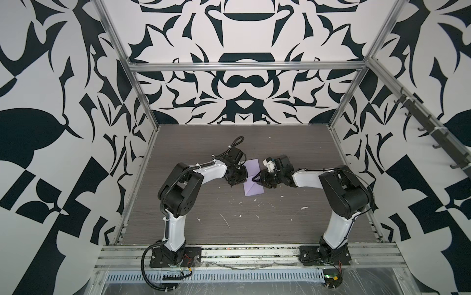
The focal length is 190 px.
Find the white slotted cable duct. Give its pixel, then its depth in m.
(123, 276), 0.717 m
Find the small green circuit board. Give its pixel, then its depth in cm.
(333, 277), 71.9 cm
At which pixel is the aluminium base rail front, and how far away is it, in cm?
(110, 258), 76.5 cm
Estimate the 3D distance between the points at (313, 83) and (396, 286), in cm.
97.0
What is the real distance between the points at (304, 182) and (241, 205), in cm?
34.9
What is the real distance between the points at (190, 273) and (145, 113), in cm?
91.9
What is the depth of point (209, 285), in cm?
69.5
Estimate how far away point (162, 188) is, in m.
0.535
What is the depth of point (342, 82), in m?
1.046
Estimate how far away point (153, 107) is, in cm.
117.4
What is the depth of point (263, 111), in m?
1.216
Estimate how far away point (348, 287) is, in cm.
69.2
